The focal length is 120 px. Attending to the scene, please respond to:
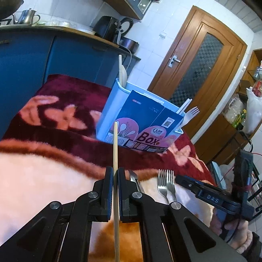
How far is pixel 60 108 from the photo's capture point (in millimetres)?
252

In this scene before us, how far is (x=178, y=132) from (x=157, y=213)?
9.32 inches

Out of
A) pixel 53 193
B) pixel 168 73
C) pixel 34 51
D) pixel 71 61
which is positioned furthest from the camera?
pixel 168 73

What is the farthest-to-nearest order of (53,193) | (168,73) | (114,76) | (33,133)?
(168,73)
(114,76)
(33,133)
(53,193)

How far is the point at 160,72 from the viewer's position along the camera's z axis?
53.69 inches

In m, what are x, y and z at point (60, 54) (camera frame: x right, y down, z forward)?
(-0.313, -0.367, 0.428)

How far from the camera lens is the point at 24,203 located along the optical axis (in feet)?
0.29

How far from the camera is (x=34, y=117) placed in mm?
206

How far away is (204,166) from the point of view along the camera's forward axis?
37.8 centimetres

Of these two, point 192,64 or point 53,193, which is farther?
point 192,64

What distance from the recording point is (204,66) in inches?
45.64

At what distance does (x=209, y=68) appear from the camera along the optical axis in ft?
3.75

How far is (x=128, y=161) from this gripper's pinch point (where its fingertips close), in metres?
0.10

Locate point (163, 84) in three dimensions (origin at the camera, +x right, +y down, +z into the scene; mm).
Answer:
(409, -563, 1415)

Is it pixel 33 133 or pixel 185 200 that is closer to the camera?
pixel 33 133

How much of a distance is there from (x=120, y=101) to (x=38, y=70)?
1.513 ft

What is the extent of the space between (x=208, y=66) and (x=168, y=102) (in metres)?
1.41

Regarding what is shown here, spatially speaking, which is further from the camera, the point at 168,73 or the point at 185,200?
the point at 168,73

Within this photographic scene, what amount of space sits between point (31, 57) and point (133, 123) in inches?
18.69

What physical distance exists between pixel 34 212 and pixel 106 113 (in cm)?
19.6

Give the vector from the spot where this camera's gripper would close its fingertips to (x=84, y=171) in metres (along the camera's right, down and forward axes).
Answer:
(-0.053, 0.018, 0.041)

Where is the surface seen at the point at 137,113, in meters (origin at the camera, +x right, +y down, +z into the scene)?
(0.011, -0.029, 0.210)

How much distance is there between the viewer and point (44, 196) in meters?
0.11

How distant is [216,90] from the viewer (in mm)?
1220

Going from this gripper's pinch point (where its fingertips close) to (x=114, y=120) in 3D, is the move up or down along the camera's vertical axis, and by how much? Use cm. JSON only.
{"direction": "up", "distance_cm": 6.1}

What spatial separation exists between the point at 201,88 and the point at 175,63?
43.0 centimetres

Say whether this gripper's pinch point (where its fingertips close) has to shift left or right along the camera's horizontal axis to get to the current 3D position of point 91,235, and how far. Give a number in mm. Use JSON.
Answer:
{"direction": "left", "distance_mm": 27}
